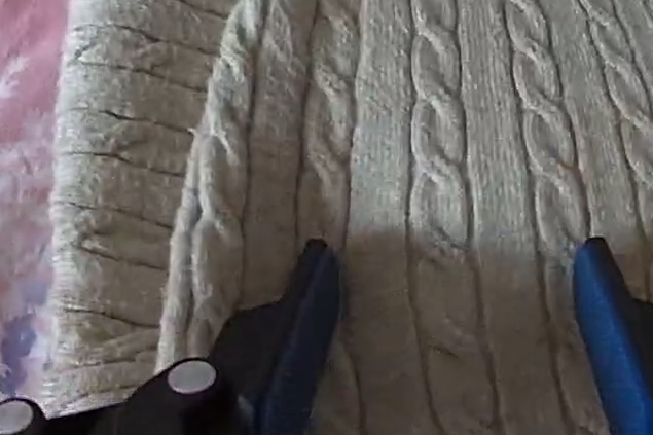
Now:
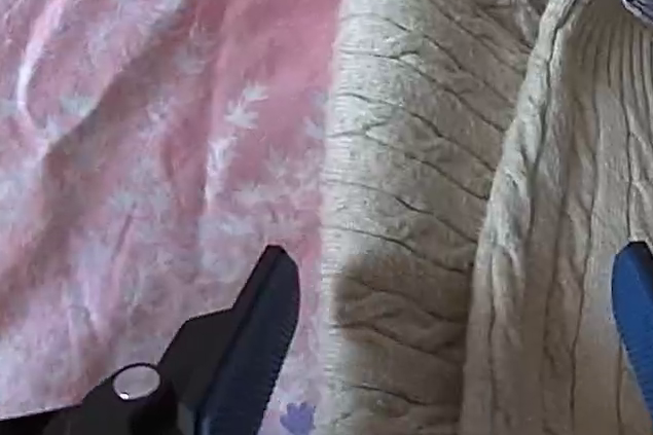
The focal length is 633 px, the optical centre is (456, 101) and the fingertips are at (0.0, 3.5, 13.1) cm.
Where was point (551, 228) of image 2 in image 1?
[287, 106]
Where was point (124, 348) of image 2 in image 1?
out of view
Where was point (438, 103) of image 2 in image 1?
[150, 10]
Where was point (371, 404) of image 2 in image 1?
[79, 327]
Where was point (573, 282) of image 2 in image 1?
[332, 164]
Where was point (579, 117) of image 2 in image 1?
out of view
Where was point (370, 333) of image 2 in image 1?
[78, 253]
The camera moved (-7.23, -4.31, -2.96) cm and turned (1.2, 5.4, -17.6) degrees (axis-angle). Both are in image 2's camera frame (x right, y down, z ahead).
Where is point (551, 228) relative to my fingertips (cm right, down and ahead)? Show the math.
Match in image 1: (287, 106)
Lens distortion: small
Without the rotation = (287, 106) rotated by (-1.2, -5.4, 17.6) degrees = (227, 57)
Shift in x = 227 − 551 = -324 px
Pixels from centre = 227 − 456 = -229 px
Depth = (focal length × move right − pixels from centre × move ahead) ÷ shift = (633 × (-7.23) − (-229) × (-2.96)) ÷ (-324) = (-4576.59 − 677.84) ÷ (-324) = -5254.43 ÷ (-324) = 16.2 cm
Right of the camera = (x − centre x) × depth ÷ focal length = (551 − 456) × 16.2 ÷ 633 = 2.4 cm
Down from the camera = (y − centre y) × depth ÷ focal length = (228 − 101) × 16.2 ÷ 633 = 3.3 cm
From the fingertips = (right, down, depth) − fingertips = (2.4, 3.3, 16.2) − (0.0, 3.5, 13.1) = (2.4, -0.2, 3.1) cm
Between the fingers? no
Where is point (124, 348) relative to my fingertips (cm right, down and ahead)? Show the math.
Match in image 1: out of view, so can't triangulate
Estimated depth ≈ 11.2 cm
Right of the camera ≈ -6.9 cm
Down from the camera ≈ 5.2 cm
From the fingertips = (right, down, depth) − fingertips = (-6.9, 5.2, 11.2) − (0.0, 3.5, 13.1) = (-6.9, 1.7, -1.9) cm
Between the fingers? no
